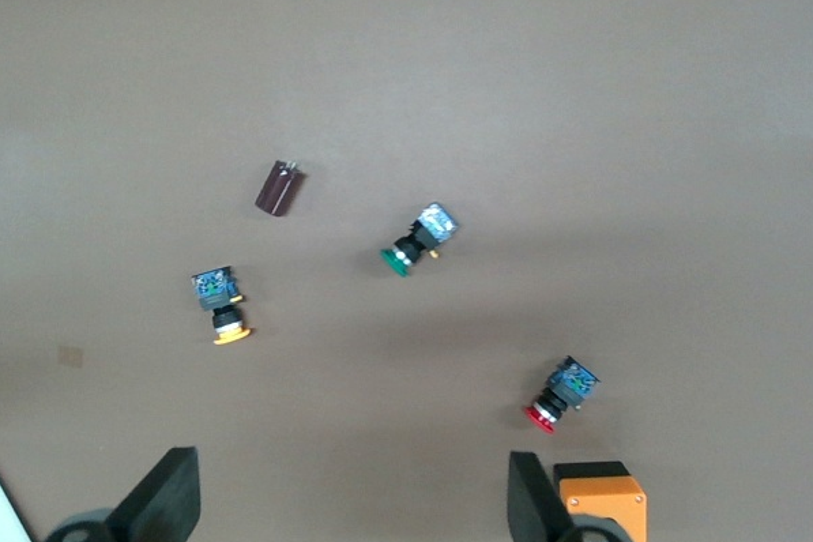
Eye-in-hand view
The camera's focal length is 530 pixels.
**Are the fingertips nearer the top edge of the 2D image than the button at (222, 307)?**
No

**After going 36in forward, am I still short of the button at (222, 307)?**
No

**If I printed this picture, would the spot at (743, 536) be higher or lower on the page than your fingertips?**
Lower

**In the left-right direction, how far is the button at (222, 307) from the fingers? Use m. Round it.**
Left 0.17m

